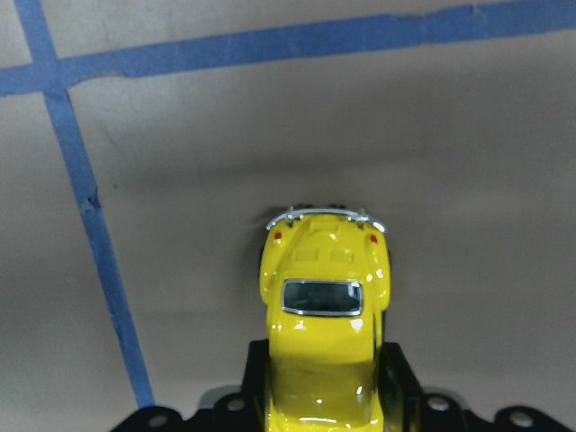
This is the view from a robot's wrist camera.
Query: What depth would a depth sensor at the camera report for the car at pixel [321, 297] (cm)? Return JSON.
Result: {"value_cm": 13.3}
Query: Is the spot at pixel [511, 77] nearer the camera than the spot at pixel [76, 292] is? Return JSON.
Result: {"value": true}
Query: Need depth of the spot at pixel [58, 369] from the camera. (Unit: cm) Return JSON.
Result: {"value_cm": 20.6}
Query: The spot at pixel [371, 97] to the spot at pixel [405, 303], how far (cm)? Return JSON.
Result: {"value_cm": 7.9}
